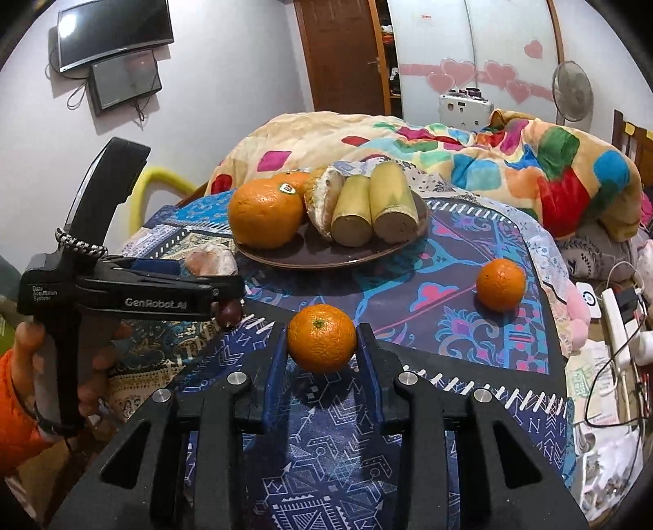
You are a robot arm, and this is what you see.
depth check: the point at [346, 103] beyond the point at [447, 140]? Yes or no? Answer: Yes
Along the viewing direction, how far away is the point at [207, 258] in centimeters? Answer: 21.1 centimetres or so.
Which of the point at [337, 348] and the point at [134, 442] is at the front, depth-wise? Answer: The point at [134, 442] is closer.
Who is nearer to the camera, the point at [324, 133] or the point at [478, 116]? Answer: The nearer one is the point at [324, 133].
